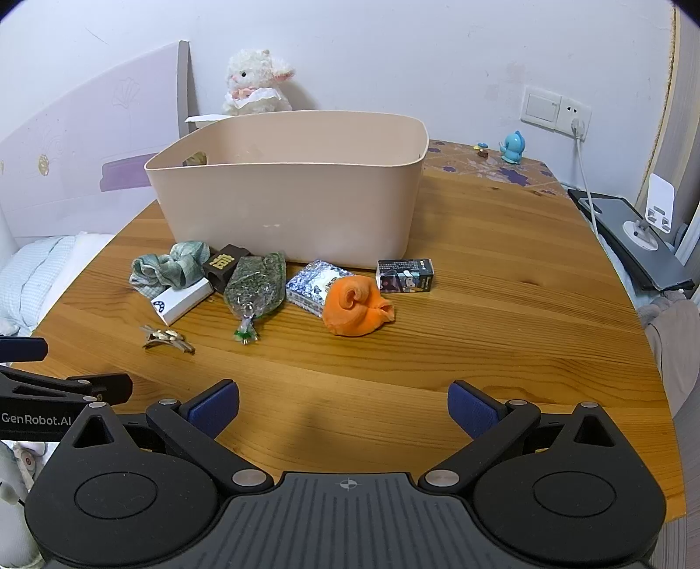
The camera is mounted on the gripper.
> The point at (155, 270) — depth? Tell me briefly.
Roughly 26.2 cm from the viewpoint.
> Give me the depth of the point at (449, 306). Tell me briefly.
Roughly 29.5 cm from the viewpoint.
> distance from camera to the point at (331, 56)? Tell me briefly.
55.2 cm, roughly.
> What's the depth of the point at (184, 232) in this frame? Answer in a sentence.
I'd say 32.7 cm.
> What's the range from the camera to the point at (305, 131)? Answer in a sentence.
The point at (305, 131) sits about 40.4 cm away.
